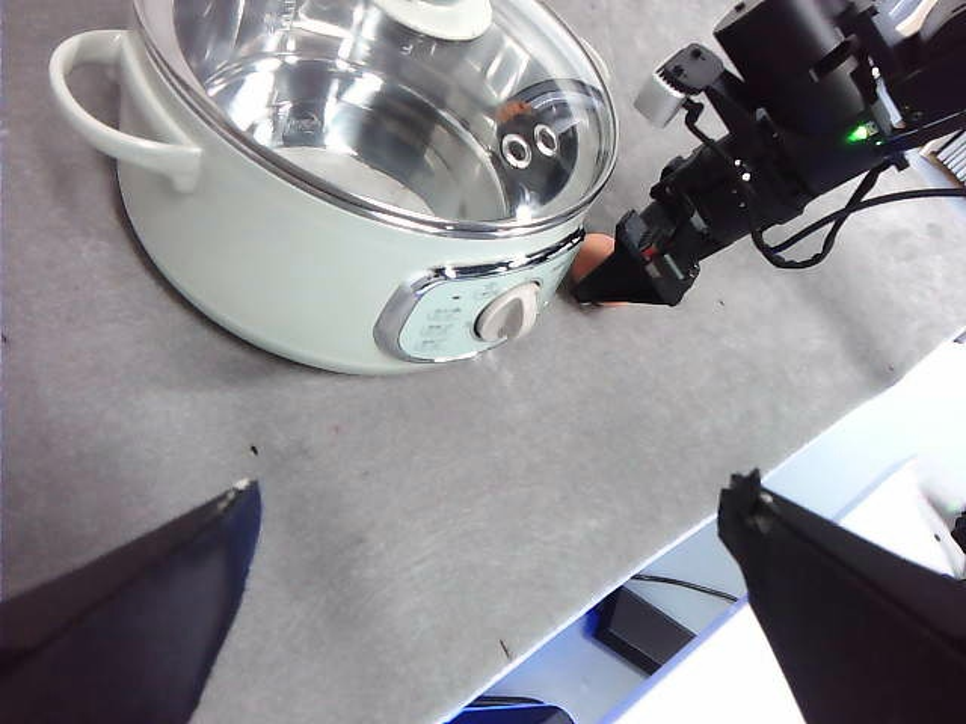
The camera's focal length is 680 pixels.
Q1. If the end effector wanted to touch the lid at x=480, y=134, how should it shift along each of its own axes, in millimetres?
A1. left: 9; up: 55; forward: 344

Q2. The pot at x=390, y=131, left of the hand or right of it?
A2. left

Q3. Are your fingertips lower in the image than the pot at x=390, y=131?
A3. Yep

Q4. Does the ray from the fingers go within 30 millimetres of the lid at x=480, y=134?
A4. Nope

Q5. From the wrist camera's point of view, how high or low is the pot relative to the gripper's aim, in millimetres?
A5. up: 56

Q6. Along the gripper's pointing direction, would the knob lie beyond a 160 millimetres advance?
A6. Yep

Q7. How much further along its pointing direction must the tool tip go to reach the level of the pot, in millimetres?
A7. 360

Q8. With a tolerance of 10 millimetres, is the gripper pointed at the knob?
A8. Nope

